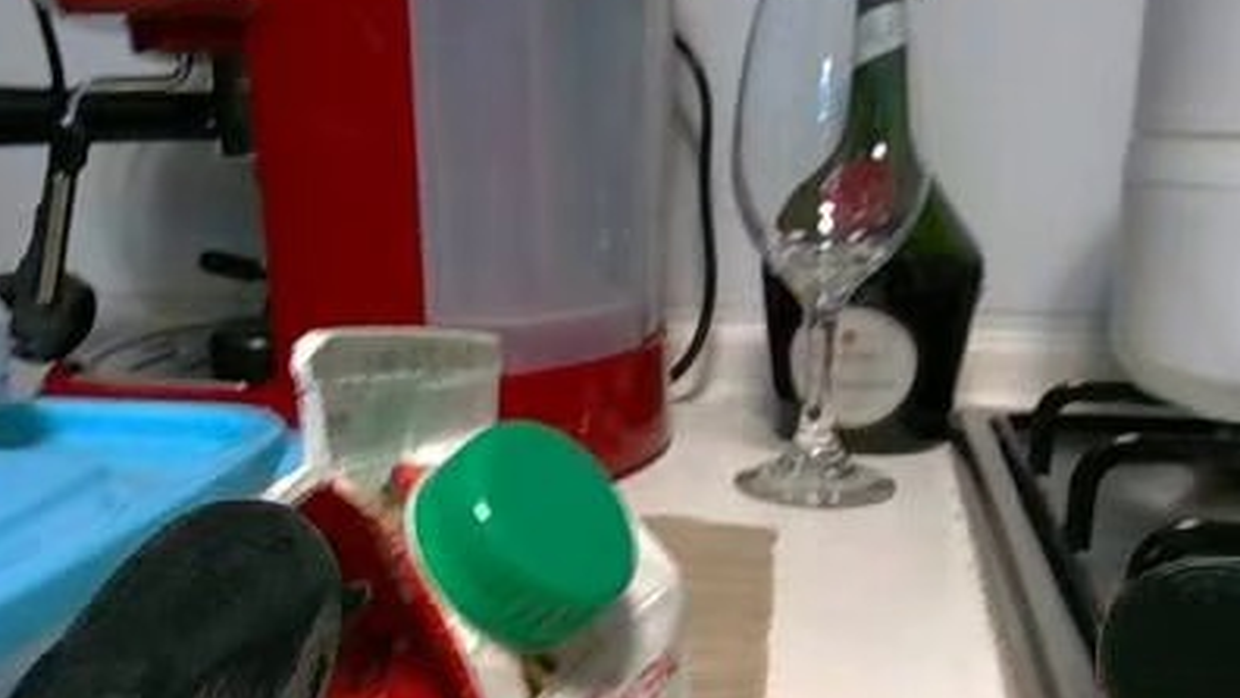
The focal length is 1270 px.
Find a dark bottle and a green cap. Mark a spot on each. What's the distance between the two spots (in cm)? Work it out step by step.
Dark bottle: pixel (903, 333), depth: about 52.4 cm
Green cap: pixel (521, 521), depth: about 15.3 cm
Difference in the image plane: about 14.2 cm
Depth difference = 52.4 - 15.3 = 37.1 cm
Distance = sqrt(difference in the image plane^2 + depth difference^2) = sqrt(14.2^2 + 37.1^2) = 39.7 cm
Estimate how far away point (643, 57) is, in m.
0.492
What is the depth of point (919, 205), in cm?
47.9
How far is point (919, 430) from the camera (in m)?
0.545
